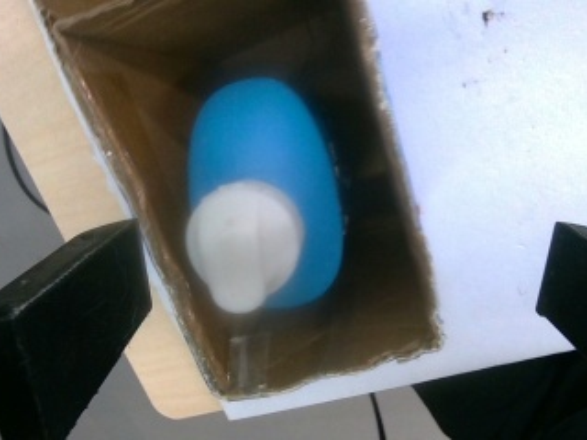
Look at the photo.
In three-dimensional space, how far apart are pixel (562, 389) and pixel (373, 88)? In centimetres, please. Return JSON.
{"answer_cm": 40.6}
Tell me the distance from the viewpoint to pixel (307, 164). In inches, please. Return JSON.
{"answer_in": 5.0}
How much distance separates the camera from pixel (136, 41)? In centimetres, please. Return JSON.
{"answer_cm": 16.3}
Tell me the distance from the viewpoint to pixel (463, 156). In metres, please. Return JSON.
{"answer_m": 0.277}
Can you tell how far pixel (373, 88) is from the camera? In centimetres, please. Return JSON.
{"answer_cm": 12.3}
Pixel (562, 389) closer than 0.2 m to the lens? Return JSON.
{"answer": false}
